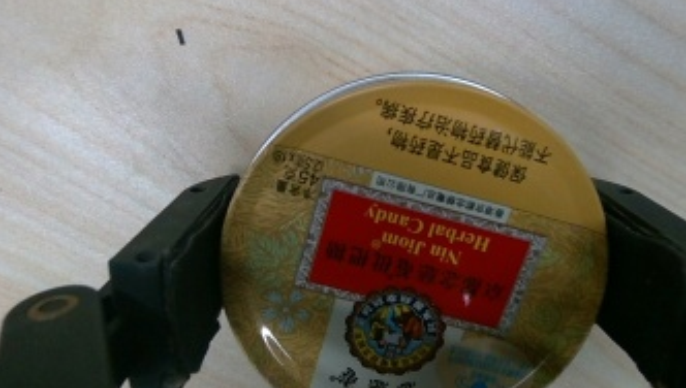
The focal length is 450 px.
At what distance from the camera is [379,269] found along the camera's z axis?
70 mm

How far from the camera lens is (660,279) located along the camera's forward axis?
0.210ft

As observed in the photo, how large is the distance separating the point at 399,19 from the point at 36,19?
7.5 centimetres

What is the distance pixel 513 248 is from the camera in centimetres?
6.8

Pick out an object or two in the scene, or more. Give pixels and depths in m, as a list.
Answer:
- round candy tin (418, 250): 0.069 m
- table (133, 50): 0.094 m

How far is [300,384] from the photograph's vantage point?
76 millimetres

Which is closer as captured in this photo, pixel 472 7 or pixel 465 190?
pixel 465 190

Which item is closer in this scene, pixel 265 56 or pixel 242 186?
pixel 242 186

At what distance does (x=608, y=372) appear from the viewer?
112mm

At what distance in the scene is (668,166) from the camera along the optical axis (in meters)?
0.097

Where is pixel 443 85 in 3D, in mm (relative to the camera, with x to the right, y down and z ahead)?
(14, -15, 62)

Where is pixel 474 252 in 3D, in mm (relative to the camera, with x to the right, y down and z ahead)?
(20, 9, 69)

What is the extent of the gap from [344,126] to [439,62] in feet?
0.130

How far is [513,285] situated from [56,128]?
0.098m

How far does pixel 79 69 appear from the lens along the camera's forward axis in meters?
0.096

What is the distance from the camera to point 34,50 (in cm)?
9.5
